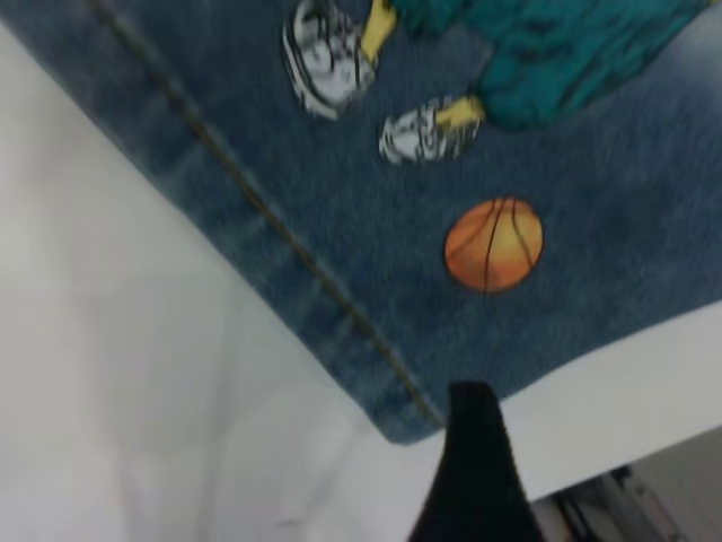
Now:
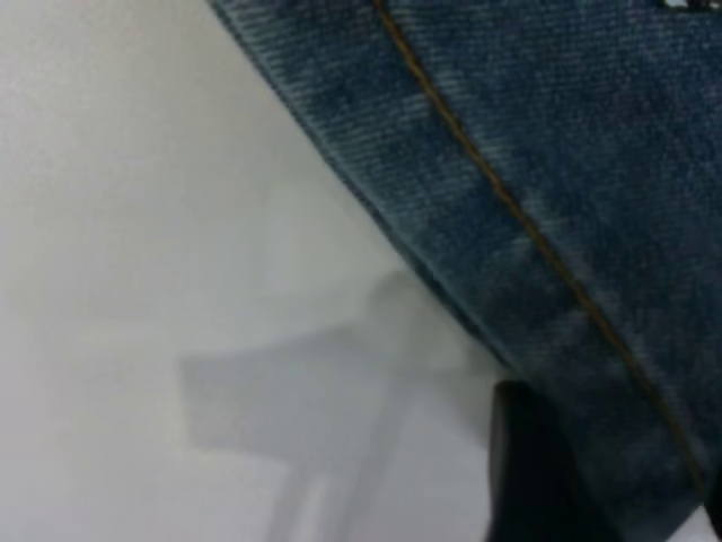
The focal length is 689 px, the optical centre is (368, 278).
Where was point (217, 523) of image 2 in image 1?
[189, 483]
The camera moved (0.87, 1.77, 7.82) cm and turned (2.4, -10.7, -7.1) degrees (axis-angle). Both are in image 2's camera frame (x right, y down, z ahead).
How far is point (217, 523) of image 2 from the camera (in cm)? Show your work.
Match in image 1: (189, 483)
Lens distortion: small
Without the rotation = (189, 483) rotated by (-2.4, 10.7, 7.1) degrees = (295, 492)
Shift in x = 295 - 217 = 78 px
Pixels from centre = 295 - 368 = -73 px
Depth = (focal length * move right - pixels from centre * move ahead) / shift = (689 * 0.87 - (-73) * 7.82) / 78 = (599.43 - (-570.86)) / 78 = 1170.29 / 78 = 15.0 cm
